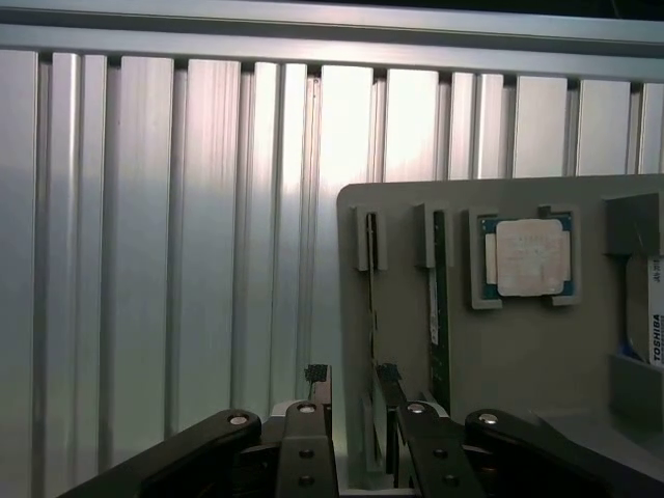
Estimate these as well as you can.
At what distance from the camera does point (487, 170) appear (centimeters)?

24.9

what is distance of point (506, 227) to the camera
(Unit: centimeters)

22.8

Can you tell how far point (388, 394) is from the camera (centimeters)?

12.3

